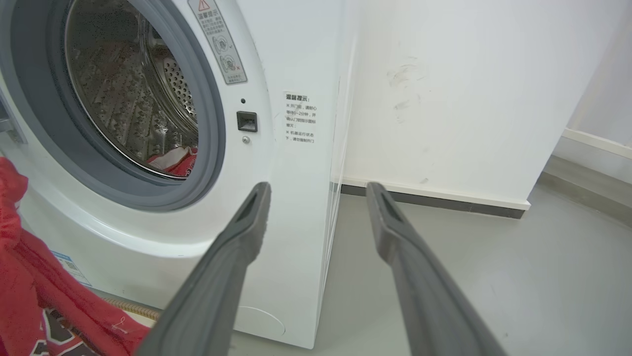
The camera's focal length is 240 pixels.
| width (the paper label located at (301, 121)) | 1.3 inches. |
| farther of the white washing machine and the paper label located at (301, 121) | The white washing machine. |
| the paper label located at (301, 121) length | 2.0 inches. |
